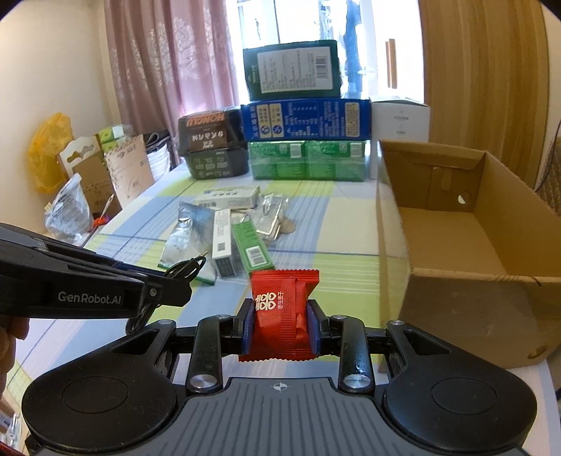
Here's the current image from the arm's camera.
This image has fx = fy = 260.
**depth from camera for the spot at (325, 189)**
Around 53.8 centimetres.

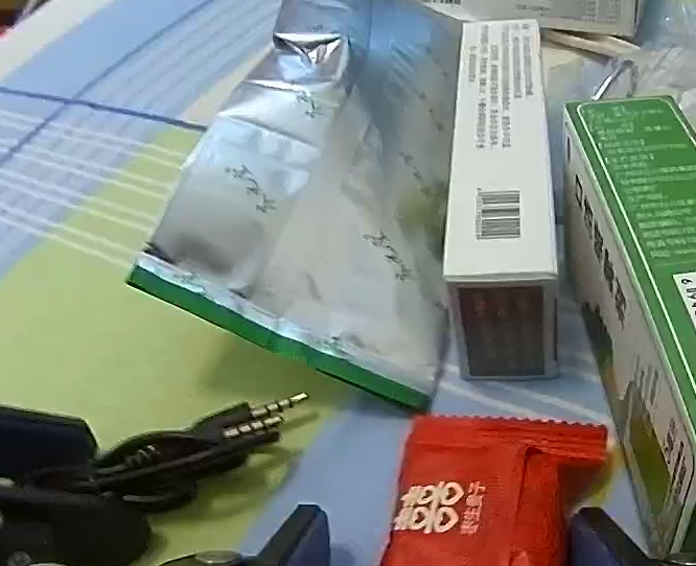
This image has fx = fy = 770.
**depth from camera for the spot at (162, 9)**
Around 41.2 centimetres.

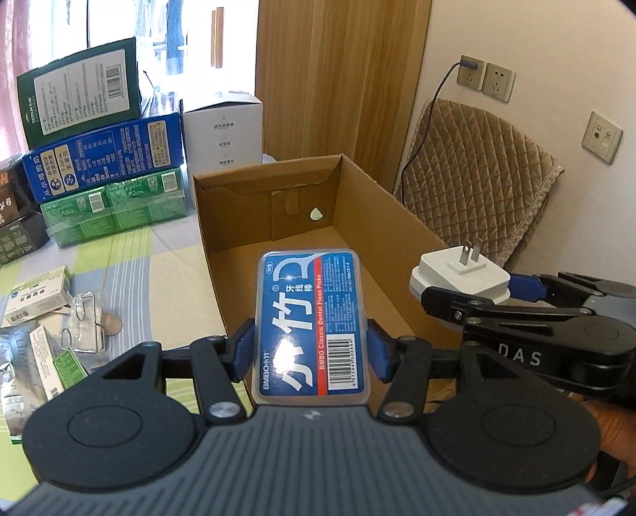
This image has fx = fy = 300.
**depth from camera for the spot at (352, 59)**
Around 61.9 centimetres.

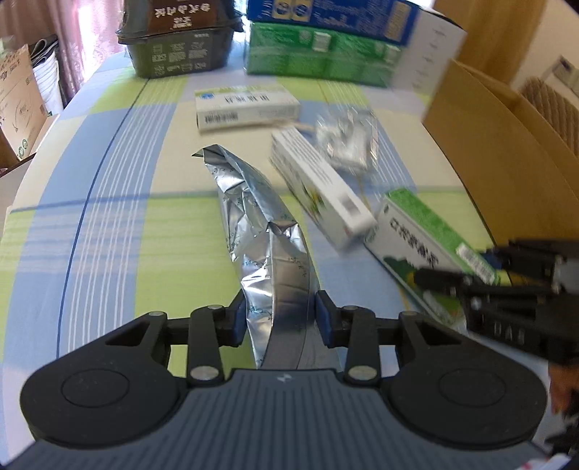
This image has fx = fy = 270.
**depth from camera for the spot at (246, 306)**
Around 11.9 centimetres.

